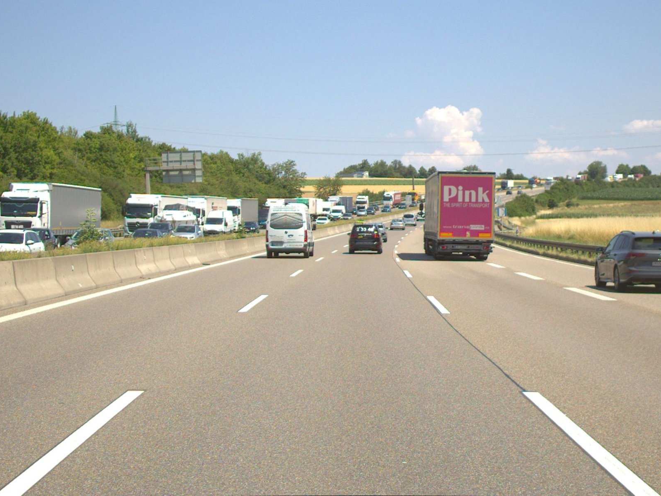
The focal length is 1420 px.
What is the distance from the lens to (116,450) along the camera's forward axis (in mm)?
9565

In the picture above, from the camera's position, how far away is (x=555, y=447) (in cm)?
971

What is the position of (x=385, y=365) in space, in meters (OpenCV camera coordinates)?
(0.60, 1.27, 15.45)

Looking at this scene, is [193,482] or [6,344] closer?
[193,482]

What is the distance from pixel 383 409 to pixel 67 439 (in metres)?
2.91

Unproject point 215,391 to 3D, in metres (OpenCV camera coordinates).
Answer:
(-1.05, 1.29, 12.86)

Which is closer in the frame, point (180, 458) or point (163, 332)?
point (180, 458)

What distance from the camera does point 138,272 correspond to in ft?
124

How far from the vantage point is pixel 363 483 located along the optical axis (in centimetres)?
833

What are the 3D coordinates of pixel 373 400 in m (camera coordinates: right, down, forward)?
(0.37, 1.31, 12.27)

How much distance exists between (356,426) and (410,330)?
942cm

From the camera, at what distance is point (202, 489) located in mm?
8181

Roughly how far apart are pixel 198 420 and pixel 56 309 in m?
13.9

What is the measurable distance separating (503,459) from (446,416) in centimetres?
211

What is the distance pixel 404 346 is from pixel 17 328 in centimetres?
594

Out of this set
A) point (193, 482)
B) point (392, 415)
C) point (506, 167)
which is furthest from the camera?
point (506, 167)

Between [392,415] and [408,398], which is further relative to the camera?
[408,398]

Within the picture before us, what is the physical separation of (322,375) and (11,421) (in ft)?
13.5

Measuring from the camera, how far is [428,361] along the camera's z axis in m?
15.7

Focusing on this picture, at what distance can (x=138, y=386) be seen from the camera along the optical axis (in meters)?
13.2

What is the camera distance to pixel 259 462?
30.1 feet

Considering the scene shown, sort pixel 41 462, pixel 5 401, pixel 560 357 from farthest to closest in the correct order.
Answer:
pixel 560 357 → pixel 5 401 → pixel 41 462

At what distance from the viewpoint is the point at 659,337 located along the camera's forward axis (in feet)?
63.5
